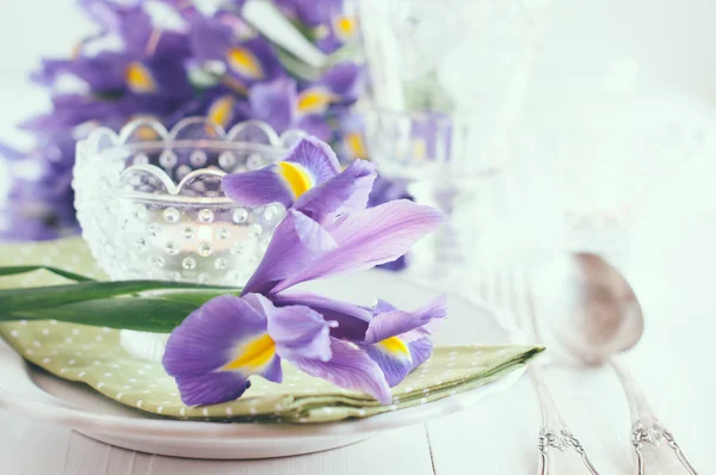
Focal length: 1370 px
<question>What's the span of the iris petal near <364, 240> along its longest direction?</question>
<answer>7.6 centimeters</answer>
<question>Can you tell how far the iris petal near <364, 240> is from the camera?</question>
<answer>52.4 centimeters</answer>
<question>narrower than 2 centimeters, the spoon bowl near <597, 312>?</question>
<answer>no</answer>
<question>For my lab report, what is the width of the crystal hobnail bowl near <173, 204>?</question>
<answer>10.7 centimeters</answer>
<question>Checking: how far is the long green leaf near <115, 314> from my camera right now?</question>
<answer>56.0 centimeters</answer>
